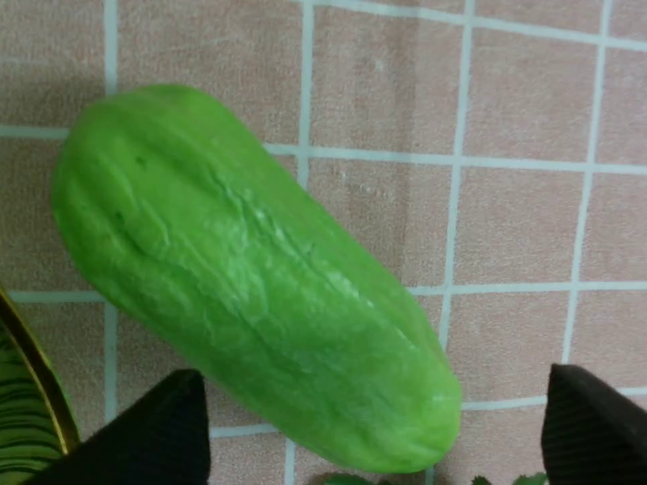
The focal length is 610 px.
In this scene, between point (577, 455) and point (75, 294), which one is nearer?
point (577, 455)

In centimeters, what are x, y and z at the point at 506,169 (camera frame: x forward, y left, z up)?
(19.5, -5.9, 2.4)

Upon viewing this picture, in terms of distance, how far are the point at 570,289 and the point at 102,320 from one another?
0.15 metres

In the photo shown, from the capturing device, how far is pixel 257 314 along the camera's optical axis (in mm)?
127

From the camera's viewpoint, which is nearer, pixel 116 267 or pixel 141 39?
pixel 116 267

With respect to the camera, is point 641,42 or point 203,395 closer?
point 203,395

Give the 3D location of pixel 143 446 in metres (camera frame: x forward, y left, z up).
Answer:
(0.088, 0.025, -0.029)

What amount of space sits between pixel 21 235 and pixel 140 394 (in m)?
0.05

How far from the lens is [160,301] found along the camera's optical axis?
124mm

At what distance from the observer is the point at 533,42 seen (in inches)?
7.53

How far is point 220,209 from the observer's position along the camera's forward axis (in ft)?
0.40

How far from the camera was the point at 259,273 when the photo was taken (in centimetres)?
12.6

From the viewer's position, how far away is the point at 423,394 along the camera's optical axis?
0.14m

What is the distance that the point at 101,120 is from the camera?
4.84 inches

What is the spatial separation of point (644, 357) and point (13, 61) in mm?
223

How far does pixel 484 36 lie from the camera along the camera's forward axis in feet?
0.61

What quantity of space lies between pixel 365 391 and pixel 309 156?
71 mm

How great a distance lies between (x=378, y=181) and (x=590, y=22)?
0.09 metres

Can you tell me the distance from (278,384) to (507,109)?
11.6 cm

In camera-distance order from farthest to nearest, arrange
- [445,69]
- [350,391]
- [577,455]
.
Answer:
[445,69], [350,391], [577,455]

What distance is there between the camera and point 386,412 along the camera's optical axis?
0.14 m

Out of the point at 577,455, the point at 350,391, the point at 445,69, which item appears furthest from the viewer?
the point at 445,69

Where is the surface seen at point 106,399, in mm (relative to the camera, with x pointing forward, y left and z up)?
(169, 59, -43)
